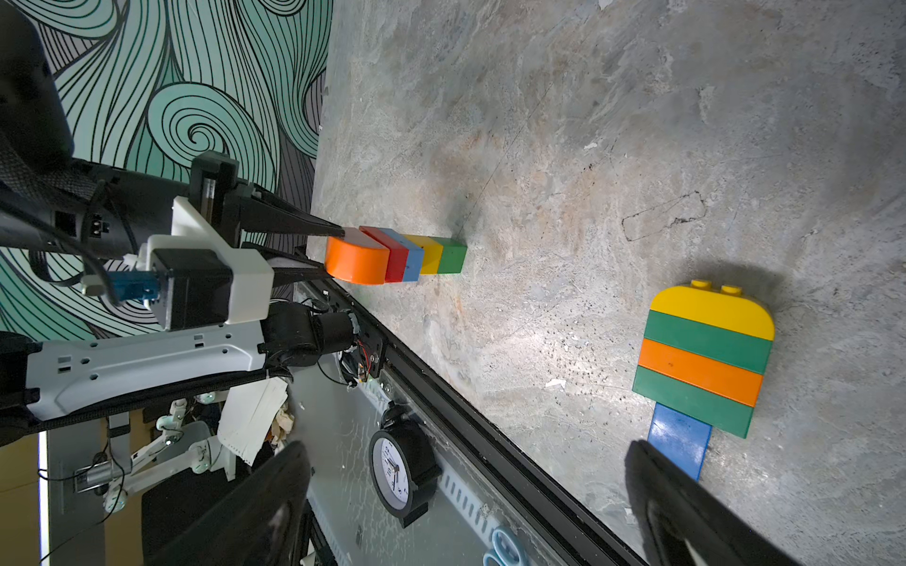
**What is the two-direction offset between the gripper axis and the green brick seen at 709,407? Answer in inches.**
6.1 right, 2.7 down

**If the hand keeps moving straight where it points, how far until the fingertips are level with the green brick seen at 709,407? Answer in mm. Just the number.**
85

